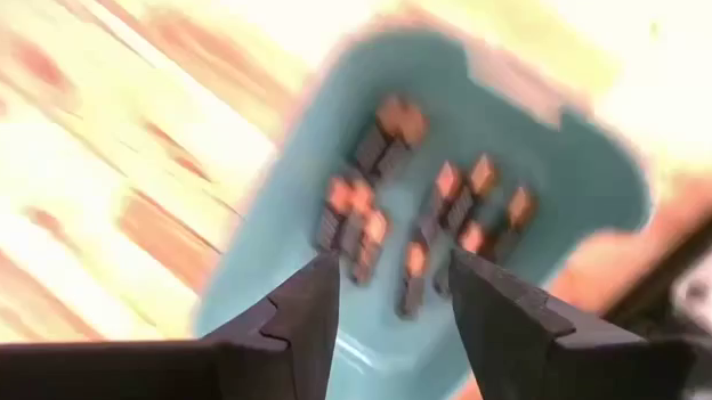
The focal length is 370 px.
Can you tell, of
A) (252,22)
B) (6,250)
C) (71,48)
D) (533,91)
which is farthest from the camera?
(6,250)

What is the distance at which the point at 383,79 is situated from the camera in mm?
227

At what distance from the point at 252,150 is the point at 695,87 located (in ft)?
0.858

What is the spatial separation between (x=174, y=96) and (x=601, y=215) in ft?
0.940

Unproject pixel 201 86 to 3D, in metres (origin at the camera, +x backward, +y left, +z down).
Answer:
(-0.251, 0.105, -0.077)

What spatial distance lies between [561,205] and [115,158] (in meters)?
0.308

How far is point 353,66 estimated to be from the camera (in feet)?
0.752

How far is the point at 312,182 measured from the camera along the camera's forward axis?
0.811ft

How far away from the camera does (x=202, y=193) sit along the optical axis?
26.5 centimetres

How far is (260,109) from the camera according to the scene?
0.246 metres

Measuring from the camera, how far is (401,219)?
23.9 cm

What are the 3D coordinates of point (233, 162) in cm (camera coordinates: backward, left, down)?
(-25.6, 8.4, -2.6)

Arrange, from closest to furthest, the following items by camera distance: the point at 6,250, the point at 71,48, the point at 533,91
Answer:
the point at 533,91 → the point at 71,48 → the point at 6,250

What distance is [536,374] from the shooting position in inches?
2.40

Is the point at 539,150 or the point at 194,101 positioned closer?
the point at 539,150

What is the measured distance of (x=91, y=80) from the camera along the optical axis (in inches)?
10.53

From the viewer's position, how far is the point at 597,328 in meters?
0.059

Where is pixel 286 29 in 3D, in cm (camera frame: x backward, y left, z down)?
(-23.3, 4.4, -10.8)

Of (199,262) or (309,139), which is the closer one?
(309,139)

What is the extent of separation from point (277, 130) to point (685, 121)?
0.238 m

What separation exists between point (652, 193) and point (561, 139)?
0.195 feet

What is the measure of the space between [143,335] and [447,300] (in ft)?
0.794
